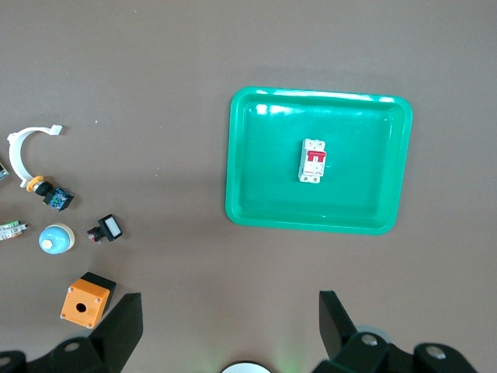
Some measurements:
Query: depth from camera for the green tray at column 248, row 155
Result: I'd estimate 23.3in.
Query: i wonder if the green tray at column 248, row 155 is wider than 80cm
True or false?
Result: false
